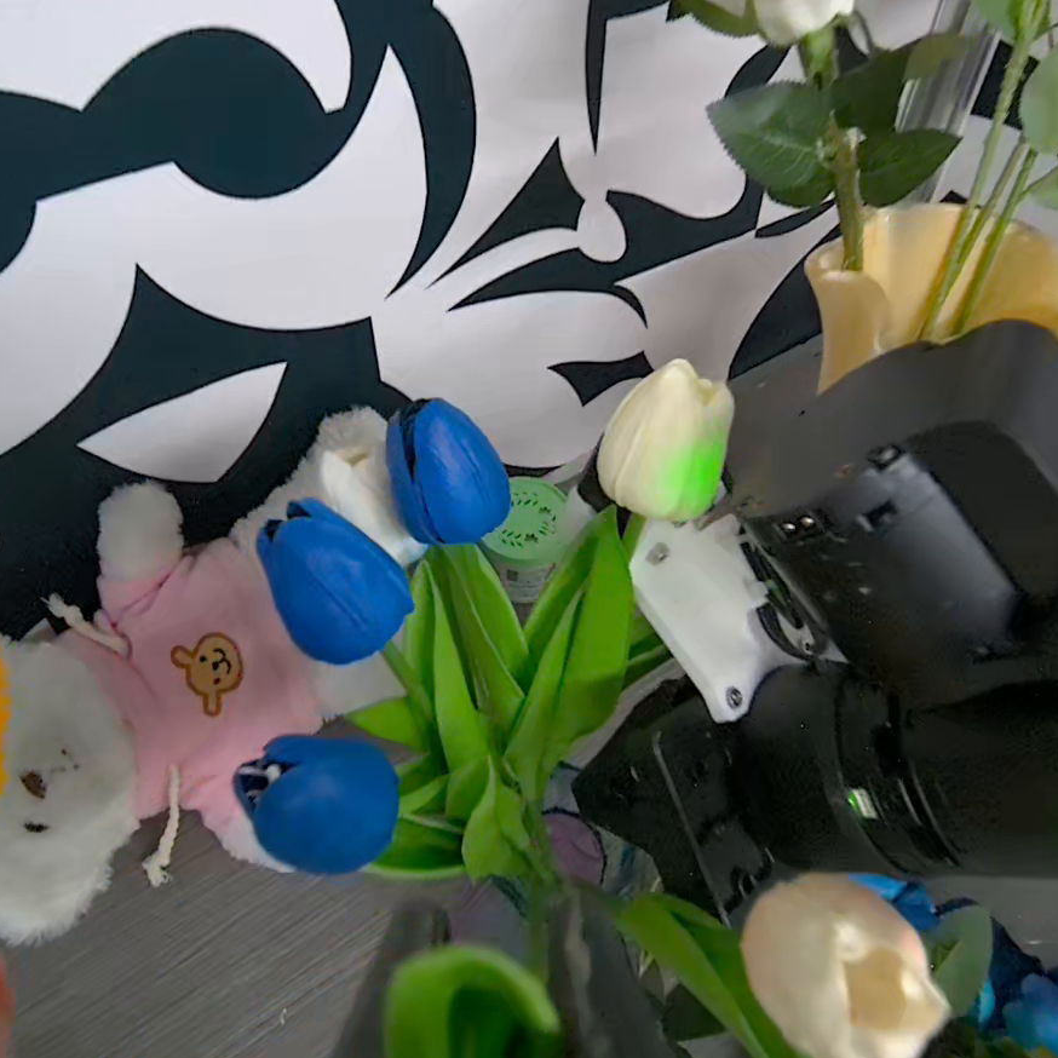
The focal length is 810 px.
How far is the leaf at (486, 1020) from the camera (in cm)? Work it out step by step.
Physical size ~ 1.5 cm
Edges: (383, 1039), (556, 1008)
Apparent size = sqrt((556 - 383)**2 + (1039 - 1008)**2) = 176 px
Distance from the camera = focal length * physical size / apparent size = 810 * 1.5 / 176 = 6.9 cm
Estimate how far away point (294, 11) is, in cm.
36.9
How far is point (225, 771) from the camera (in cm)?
43.9
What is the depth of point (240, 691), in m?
0.442
